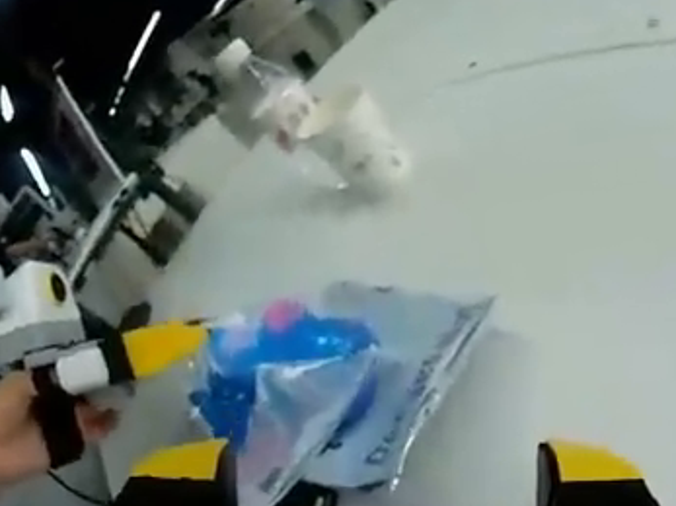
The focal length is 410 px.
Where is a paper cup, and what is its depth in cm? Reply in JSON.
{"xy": [347, 133], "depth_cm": 29.9}
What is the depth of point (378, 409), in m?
0.174
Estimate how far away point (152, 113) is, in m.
4.424
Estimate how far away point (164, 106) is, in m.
4.441
